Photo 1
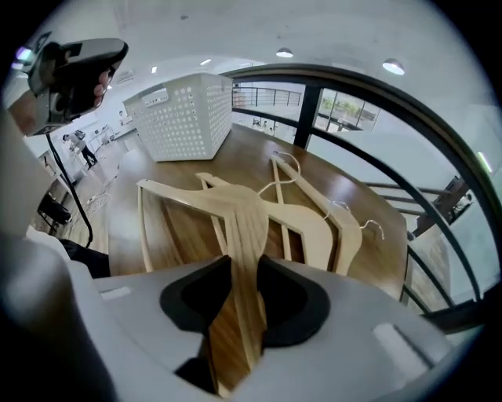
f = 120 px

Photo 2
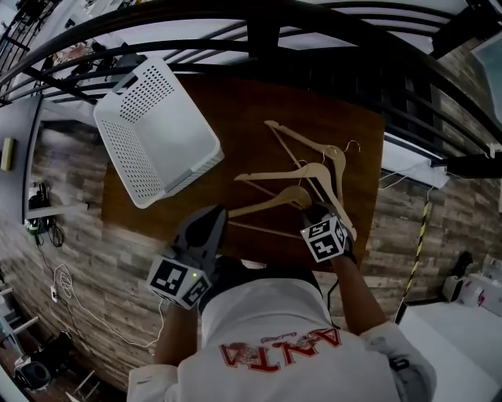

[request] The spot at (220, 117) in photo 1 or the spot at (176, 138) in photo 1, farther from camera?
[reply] the spot at (220, 117) in photo 1
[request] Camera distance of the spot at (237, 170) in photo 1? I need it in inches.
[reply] about 11.6 inches
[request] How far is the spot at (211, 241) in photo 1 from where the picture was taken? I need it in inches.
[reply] about 6.8 inches
